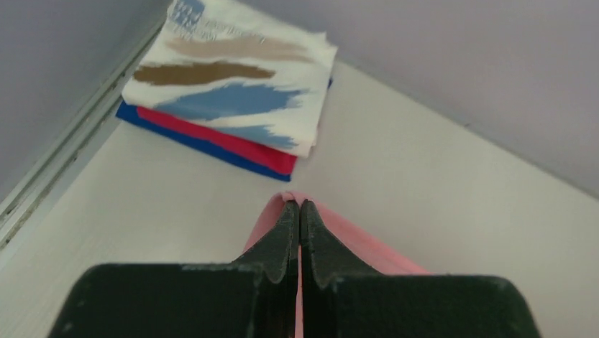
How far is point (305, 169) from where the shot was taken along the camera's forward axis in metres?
0.46

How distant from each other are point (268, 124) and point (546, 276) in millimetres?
497

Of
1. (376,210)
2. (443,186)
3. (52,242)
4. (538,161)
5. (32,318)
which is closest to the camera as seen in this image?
(32,318)

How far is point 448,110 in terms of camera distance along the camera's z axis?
21.64 inches

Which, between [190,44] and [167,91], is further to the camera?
[190,44]

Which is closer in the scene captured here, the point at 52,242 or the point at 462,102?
the point at 52,242

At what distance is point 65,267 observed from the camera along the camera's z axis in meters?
0.36

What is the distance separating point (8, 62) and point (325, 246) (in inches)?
16.72

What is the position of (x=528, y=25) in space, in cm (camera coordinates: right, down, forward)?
(28.8, -18.1, 38.4)

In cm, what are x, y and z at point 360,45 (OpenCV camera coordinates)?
(10.2, -20.5, 51.5)

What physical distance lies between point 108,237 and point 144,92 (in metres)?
0.18

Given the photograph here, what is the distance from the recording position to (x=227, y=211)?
41.8 centimetres

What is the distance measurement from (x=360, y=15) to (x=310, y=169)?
0.810 feet

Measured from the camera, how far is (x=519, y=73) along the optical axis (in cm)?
44.2

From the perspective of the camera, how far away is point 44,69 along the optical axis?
0.38m

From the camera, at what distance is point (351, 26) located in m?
0.49

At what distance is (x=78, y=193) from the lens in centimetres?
38.9
